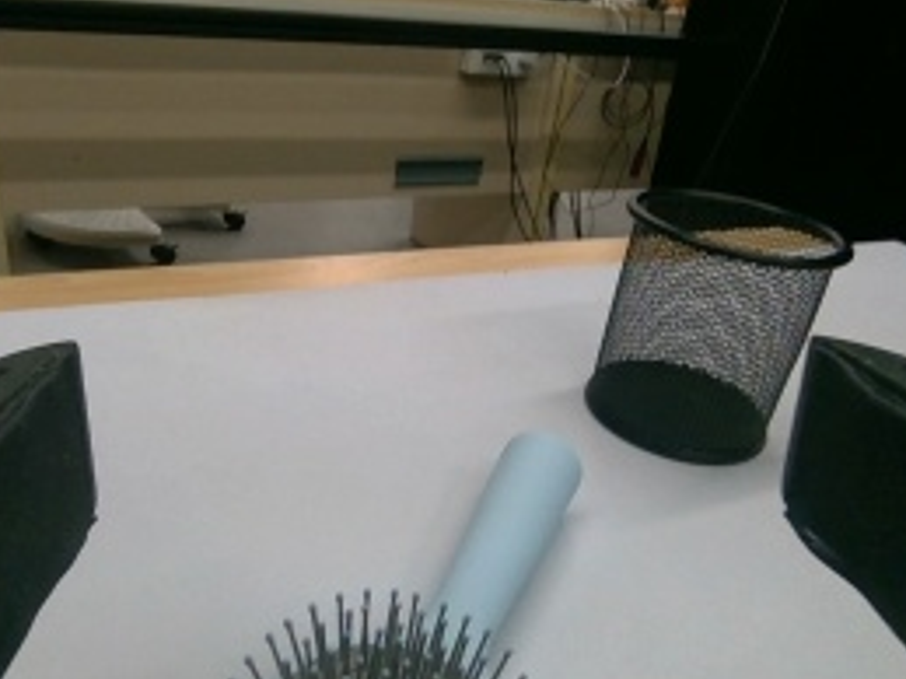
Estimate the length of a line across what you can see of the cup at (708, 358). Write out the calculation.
Real span ≈ 12.6 cm
Edges: (683, 461), (748, 199)
Apparent span = √((748 − 683)² + (461 − 199)²) = 270 px
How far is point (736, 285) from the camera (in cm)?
29.2
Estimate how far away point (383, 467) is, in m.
0.305
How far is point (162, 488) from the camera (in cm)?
28.1
